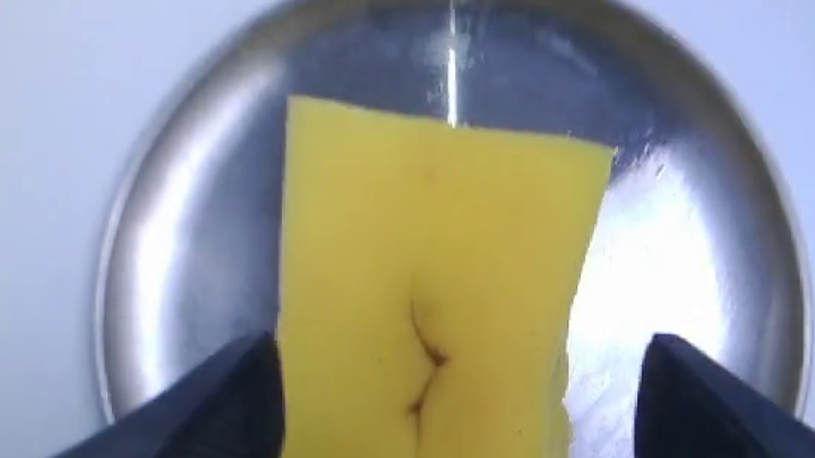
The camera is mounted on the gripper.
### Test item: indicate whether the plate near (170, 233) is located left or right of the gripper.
Left.

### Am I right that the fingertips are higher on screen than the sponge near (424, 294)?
No.

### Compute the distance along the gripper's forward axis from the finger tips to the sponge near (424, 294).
11.4 centimetres.

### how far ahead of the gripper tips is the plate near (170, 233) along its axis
17.1 centimetres.

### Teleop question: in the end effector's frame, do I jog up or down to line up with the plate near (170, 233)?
Down.

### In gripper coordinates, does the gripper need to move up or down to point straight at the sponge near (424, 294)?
Down.

